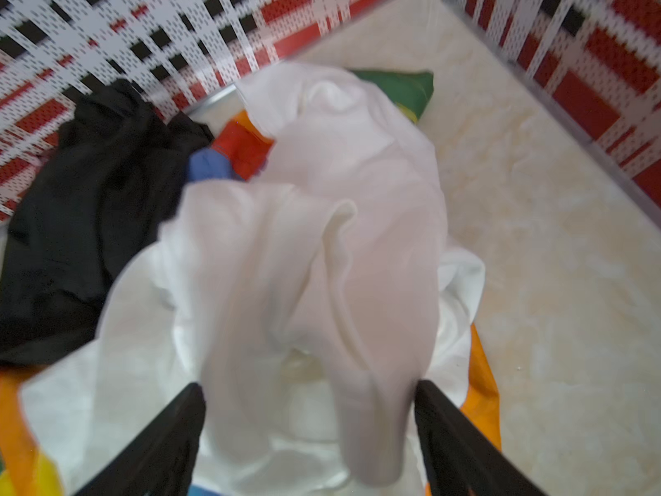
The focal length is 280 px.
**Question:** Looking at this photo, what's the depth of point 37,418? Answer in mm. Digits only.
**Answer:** 127

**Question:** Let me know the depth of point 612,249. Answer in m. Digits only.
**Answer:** 0.239

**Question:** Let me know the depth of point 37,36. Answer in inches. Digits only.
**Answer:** 11.2

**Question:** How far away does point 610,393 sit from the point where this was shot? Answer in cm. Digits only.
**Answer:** 21.4

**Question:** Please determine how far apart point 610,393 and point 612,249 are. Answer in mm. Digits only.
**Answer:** 103

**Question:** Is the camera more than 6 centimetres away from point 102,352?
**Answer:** yes

